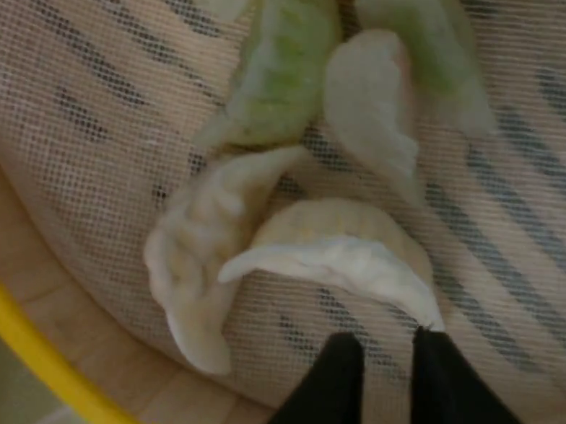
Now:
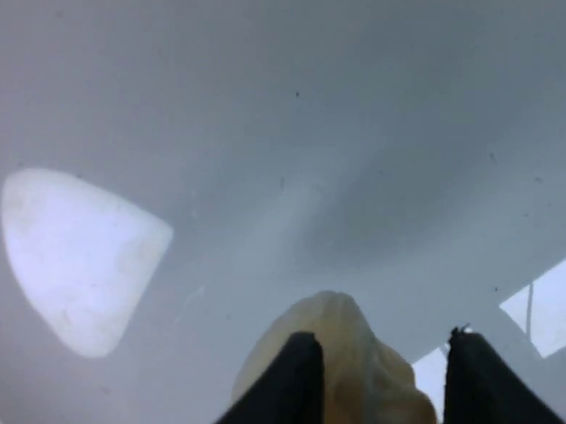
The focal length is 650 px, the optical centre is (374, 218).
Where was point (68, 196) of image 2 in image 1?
out of view
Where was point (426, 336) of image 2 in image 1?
out of view
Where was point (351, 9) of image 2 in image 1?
out of view
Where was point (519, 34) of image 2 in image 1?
out of view
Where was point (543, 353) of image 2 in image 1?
out of view
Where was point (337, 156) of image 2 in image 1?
out of view
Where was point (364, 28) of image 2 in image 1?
out of view
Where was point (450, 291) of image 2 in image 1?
out of view
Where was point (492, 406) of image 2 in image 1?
on the gripper
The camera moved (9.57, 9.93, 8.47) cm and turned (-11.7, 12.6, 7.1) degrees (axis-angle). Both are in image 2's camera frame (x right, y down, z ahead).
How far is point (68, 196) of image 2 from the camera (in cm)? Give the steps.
In image 1: out of view, so can't triangulate
Depth ≈ 15.5 cm
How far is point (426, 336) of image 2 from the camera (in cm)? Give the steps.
In image 1: out of view, so can't triangulate
Depth ≈ 18.8 cm
